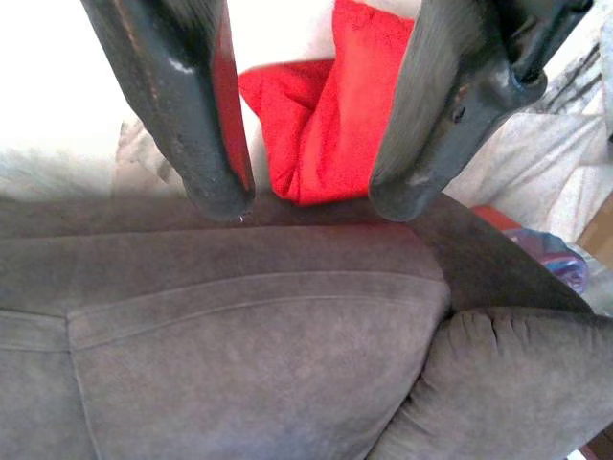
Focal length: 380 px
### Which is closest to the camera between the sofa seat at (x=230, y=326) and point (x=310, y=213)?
the sofa seat at (x=230, y=326)

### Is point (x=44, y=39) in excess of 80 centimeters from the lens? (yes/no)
no

